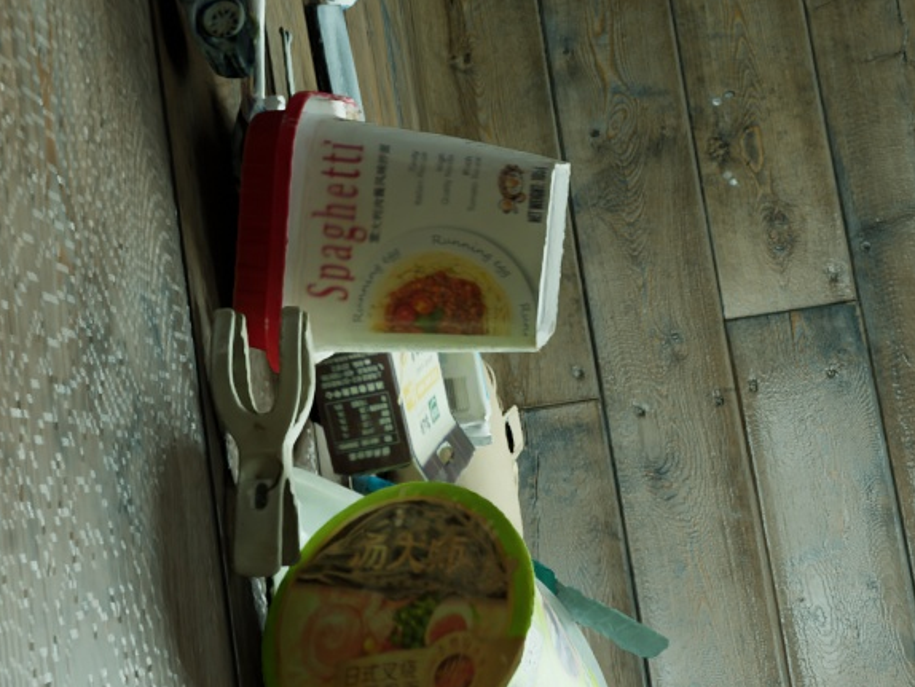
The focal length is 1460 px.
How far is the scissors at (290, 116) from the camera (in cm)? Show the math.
Edges: (290, 32), (285, 410)
Actual size across the line of sight: about 20.2 cm
Size in the image = sqrt((290 - 285)^2 + (410 - 32)^2) = 378 px
Depth = focal length * actual size / size in the image = 1460 * 20.2 / 378 = 78.0 cm
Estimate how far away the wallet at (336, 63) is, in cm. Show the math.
Edges: (323, 1), (341, 100)
Actual size across the line of sight: about 7.3 cm
Size in the image = sqrt((341 - 323)^2 + (100 - 1)^2) = 101 px
Depth = focal length * actual size / size in the image = 1460 * 7.3 / 101 = 105.5 cm
